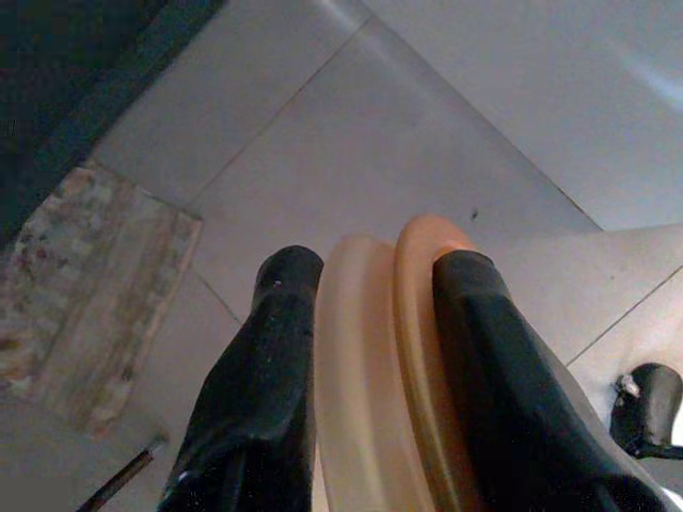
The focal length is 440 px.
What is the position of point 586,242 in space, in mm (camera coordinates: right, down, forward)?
(347, -15, 618)

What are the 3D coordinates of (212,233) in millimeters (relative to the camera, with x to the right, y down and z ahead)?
(-216, -33, 711)

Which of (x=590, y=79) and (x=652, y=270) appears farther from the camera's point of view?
(x=652, y=270)

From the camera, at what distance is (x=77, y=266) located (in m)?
0.73

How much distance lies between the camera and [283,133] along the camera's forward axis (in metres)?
0.69

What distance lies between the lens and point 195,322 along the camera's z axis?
717 mm

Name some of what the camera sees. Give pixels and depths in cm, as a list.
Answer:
- worn mat [86, 289]: 72.9 cm

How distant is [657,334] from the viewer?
0.60 metres

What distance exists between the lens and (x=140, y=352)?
0.72 m

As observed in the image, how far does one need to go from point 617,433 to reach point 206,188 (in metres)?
0.71

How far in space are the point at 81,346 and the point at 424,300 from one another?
0.81m

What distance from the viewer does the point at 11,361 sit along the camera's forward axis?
0.74 metres

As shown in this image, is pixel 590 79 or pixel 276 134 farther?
pixel 276 134

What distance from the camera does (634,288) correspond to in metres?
0.61

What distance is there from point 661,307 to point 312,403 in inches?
27.71

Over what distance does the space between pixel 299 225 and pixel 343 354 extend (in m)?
0.63

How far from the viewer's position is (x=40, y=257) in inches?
28.96
